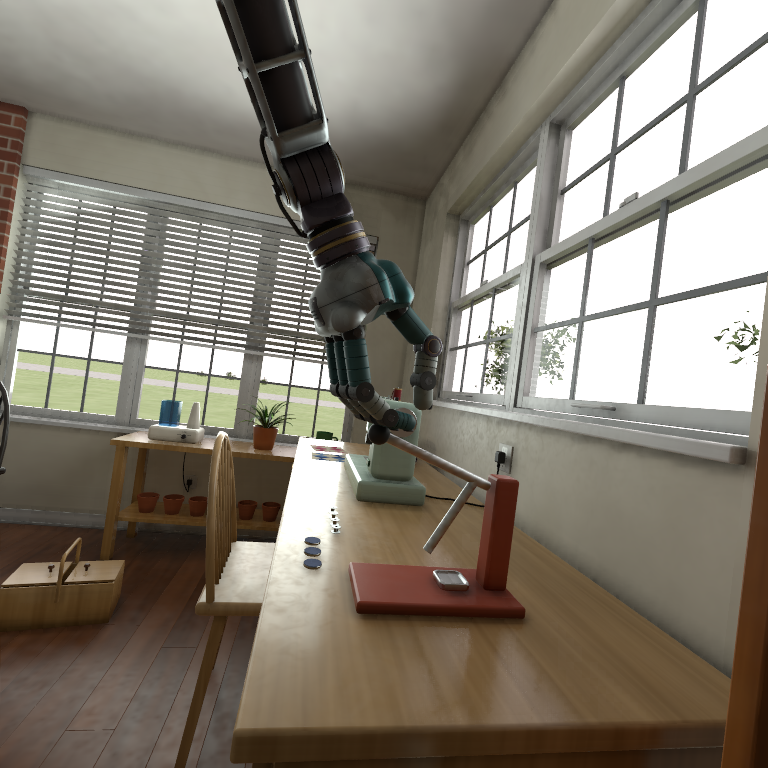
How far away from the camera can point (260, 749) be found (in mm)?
353

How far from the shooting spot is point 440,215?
93.92 inches

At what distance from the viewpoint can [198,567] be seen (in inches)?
83.67

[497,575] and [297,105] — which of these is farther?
[497,575]

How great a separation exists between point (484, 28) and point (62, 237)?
2563mm

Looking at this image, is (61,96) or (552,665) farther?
(61,96)

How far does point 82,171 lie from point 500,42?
8.047ft

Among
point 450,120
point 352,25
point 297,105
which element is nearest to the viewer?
point 297,105

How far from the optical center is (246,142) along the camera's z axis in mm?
2392

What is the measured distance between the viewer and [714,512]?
1.969ft

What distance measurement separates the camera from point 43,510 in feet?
7.83

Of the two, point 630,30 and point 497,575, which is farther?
point 630,30

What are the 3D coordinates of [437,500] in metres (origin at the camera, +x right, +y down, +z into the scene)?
(0.167, 0.363, 1.238)

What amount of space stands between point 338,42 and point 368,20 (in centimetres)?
17.0

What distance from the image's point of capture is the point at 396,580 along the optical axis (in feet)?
2.08

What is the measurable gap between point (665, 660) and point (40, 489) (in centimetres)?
307.7

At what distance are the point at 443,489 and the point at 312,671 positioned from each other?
1009 mm

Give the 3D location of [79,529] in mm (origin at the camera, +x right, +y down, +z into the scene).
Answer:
(-1829, 874, 2387)

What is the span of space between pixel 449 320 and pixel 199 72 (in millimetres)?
1704

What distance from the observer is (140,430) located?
97.10 inches

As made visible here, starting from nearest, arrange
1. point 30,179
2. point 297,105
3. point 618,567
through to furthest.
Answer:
point 297,105, point 618,567, point 30,179

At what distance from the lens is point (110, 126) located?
2415mm

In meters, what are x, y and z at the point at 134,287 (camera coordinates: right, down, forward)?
(-1.578, -0.610, 2.513)
